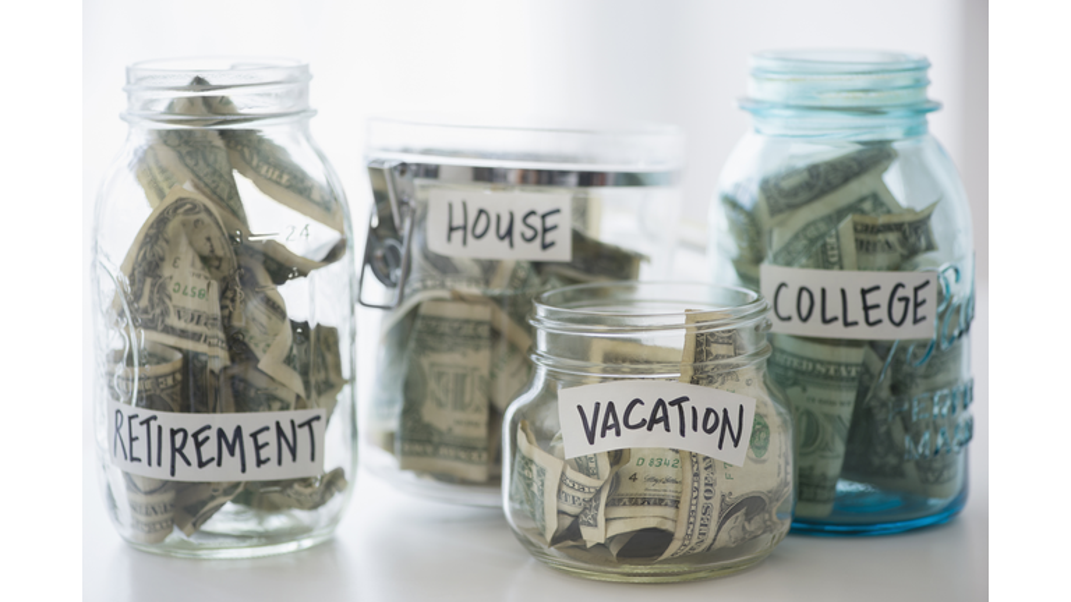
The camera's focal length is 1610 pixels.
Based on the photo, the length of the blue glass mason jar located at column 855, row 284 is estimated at 17 centimetres.
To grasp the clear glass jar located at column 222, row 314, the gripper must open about 9 centimetres.
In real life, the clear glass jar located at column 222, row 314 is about 17 centimetres long.
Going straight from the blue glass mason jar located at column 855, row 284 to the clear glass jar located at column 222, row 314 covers 22 centimetres.
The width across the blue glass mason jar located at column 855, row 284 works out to 9 centimetres.
